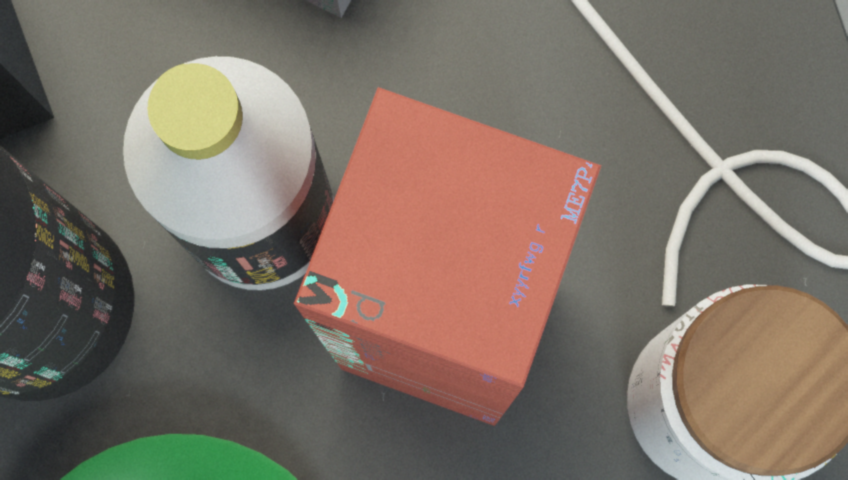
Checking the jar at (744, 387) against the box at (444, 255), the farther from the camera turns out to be the jar.
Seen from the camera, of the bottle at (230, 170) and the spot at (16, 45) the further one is the spot at (16, 45).
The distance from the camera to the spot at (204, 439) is 59 cm.
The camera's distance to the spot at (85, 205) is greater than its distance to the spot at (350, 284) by 22 cm.
